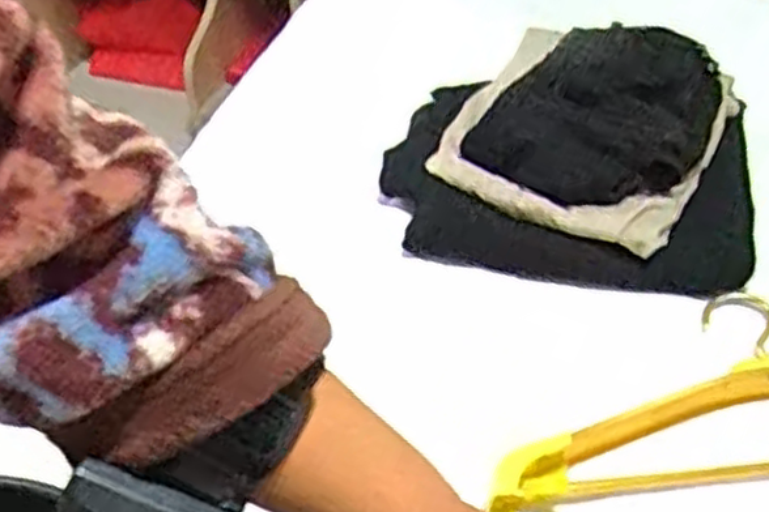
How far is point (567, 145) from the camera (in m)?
0.70
